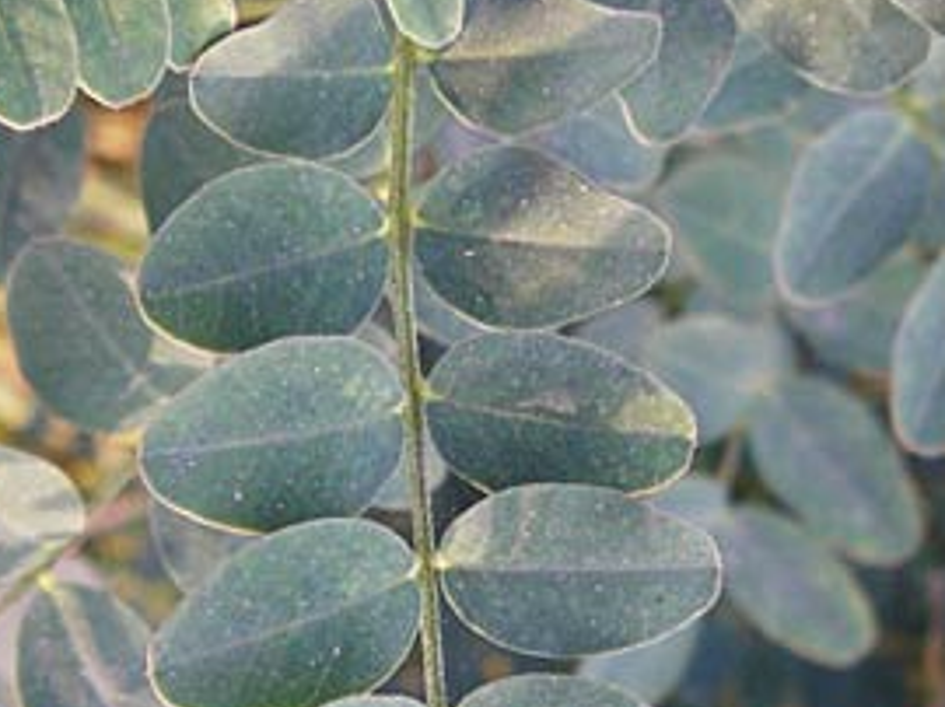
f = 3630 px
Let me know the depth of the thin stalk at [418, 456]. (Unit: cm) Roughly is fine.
roughly 30 centimetres

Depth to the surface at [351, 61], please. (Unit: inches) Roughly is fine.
roughly 12 inches

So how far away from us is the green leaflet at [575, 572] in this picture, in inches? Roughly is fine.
roughly 12 inches

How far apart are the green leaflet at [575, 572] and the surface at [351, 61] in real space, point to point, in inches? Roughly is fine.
roughly 2 inches

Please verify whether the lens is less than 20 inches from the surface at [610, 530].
yes

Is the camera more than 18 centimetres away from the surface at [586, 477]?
yes

